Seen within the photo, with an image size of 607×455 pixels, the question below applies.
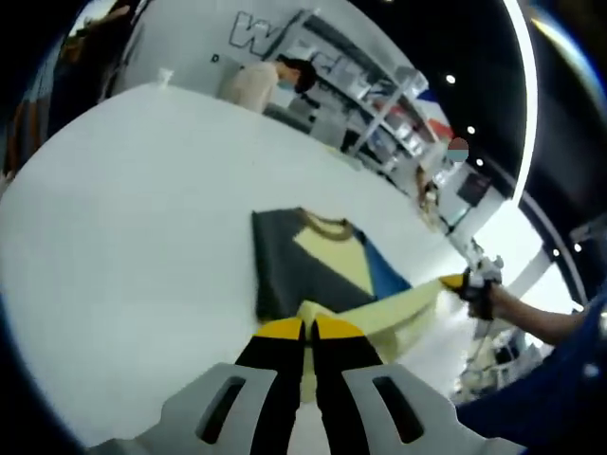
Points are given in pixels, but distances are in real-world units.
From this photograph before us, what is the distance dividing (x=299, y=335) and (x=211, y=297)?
0.410 feet

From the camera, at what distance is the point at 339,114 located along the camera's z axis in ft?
8.79

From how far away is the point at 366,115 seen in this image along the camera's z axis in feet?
8.97

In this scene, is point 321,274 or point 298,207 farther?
point 298,207

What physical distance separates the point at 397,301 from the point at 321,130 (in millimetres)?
1814

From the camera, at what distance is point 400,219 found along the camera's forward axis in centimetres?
85.9

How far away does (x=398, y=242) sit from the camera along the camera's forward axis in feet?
2.00

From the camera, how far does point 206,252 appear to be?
20.6cm

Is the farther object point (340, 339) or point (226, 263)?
point (226, 263)

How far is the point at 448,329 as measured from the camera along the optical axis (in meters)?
0.39

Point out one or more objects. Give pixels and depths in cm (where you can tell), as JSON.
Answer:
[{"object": "garment", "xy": [327, 276], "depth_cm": 28.9}, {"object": "person", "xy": [262, 80], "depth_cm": 82.3}, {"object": "wide white table", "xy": [124, 191]}]

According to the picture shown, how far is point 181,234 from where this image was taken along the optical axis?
0.20 metres

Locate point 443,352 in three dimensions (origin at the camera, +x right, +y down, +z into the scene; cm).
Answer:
(29.9, 27.6, 30.8)

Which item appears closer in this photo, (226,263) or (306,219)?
(226,263)

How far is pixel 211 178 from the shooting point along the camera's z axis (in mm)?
303

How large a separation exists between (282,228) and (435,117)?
14.966ft

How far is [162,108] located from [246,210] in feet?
1.51

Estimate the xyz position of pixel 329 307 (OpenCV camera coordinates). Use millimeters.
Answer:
(27, 102, 244)
